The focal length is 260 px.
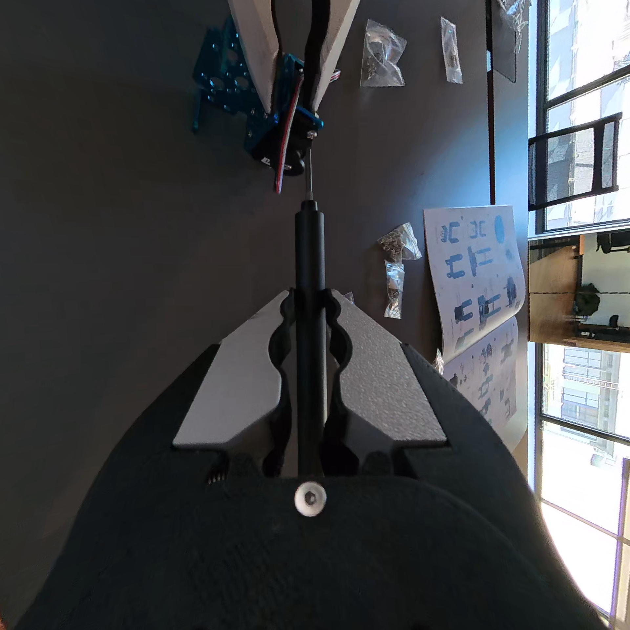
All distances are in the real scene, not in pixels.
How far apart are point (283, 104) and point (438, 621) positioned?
188 millimetres

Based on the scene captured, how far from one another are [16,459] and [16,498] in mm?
19

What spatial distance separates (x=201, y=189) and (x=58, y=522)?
198 mm

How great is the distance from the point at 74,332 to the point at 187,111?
14.2 cm

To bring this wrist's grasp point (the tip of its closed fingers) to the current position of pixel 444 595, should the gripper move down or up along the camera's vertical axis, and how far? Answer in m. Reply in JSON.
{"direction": "down", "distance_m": 0.055}

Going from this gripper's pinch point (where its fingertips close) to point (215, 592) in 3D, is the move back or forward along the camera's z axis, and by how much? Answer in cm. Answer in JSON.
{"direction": "back", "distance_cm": 11.3}

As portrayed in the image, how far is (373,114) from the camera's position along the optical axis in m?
0.25

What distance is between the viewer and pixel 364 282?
260 mm

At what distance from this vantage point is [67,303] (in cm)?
13.3

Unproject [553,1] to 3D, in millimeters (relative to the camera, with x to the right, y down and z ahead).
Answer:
(2110, -2771, 2336)

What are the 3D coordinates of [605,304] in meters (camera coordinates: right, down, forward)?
(3.700, -0.136, 3.366)

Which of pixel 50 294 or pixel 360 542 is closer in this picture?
pixel 360 542

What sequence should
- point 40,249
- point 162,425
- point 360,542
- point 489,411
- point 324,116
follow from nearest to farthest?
point 360,542, point 162,425, point 40,249, point 324,116, point 489,411

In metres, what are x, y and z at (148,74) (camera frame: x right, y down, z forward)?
(-0.093, -0.134, 0.147)

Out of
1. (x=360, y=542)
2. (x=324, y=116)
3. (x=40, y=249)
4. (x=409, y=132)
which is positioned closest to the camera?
(x=360, y=542)

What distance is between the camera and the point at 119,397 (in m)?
0.15

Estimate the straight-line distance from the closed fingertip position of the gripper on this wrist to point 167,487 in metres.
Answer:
0.11

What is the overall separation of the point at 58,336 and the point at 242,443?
0.430 feet

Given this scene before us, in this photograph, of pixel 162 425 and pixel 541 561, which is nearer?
pixel 541 561

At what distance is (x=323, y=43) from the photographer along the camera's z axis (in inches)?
4.82

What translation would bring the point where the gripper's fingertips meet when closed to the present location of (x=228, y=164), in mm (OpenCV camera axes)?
(-56, -87, 23)

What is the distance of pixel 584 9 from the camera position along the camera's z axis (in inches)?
87.46

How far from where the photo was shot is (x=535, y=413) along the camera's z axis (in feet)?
10.43

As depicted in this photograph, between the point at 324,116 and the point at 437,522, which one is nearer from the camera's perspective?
the point at 437,522

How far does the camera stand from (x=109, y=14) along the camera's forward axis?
0.14 metres

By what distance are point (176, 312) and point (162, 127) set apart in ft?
0.35

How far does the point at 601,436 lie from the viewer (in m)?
2.80
